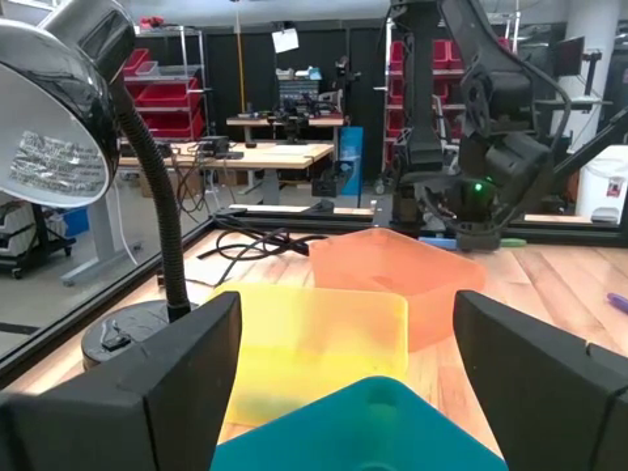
(1) Distance of the spot at pixel 144,223 from the lens?
Solution: approx. 363.5 cm
(2) How much more distant from the viewpoint is the spot at pixel 404,229 than the spot at pixel 458,390?
Solution: approx. 36.3 cm
(3) What's the length of the vector from the spot at pixel 144,223 to the spot at pixel 424,415?
Solution: approx. 371.0 cm
